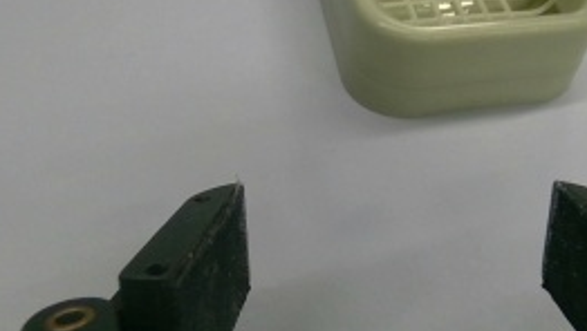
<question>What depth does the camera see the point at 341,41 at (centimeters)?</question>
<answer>About 16.7 centimeters.</answer>
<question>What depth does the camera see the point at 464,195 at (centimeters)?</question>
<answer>About 14.3 centimeters.</answer>
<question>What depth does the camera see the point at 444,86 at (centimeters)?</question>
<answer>About 15.4 centimeters.</answer>
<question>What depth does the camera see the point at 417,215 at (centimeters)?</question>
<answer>About 14.0 centimeters.</answer>
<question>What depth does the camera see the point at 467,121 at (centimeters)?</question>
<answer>About 15.9 centimeters.</answer>
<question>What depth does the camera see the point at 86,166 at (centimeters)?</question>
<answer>About 15.3 centimeters.</answer>
